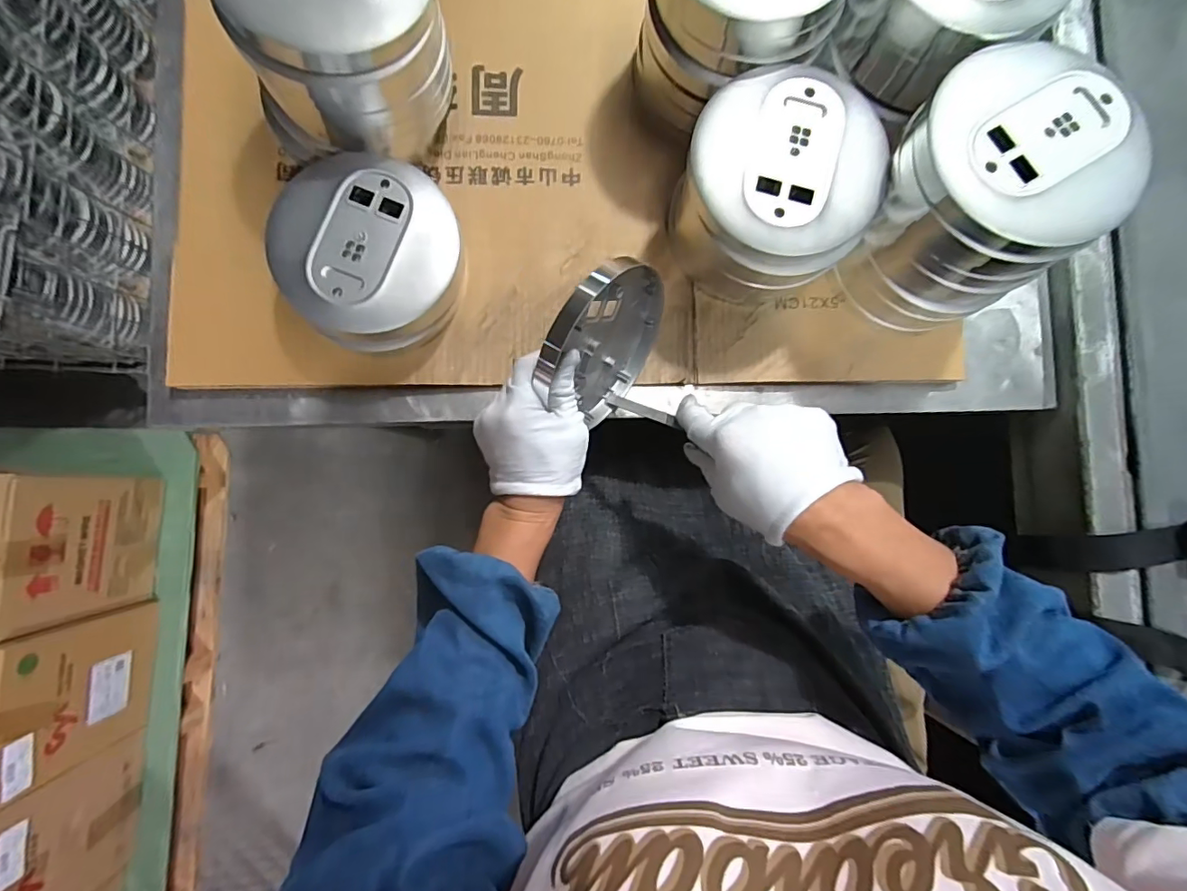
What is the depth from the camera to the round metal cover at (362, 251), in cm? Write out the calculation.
Edges: (360, 152), (360, 351)
Real size parallel to the image plane ~ 15.4 cm
Apparent size = 351 - 152 = 199 px
Focal length ~ 520 px
Distance = focal length * real size / apparent size = 520 * 15.4 / 199 = 40.2 cm
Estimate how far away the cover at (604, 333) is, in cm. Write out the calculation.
Edges: (605, 261), (604, 419)
Real size parallel to the image plane ~ 11.9 cm
Apparent size = sqrt((605 - 604)**2 + (419 - 261)**2) = 158 px
Distance = focal length * real size / apparent size = 520 * 11.9 / 158 = 39.2 cm
